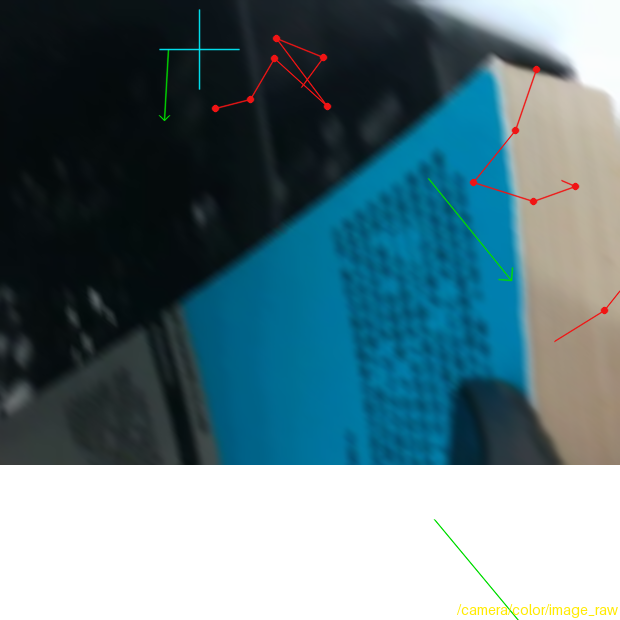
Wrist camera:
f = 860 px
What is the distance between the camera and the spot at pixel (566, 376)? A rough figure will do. 11 cm
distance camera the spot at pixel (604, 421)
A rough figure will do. 11 cm
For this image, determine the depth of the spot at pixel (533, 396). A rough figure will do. 11 cm
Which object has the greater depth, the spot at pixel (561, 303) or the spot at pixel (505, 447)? the spot at pixel (561, 303)
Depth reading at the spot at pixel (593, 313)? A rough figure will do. 12 cm
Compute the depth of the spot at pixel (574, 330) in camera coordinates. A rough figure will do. 11 cm
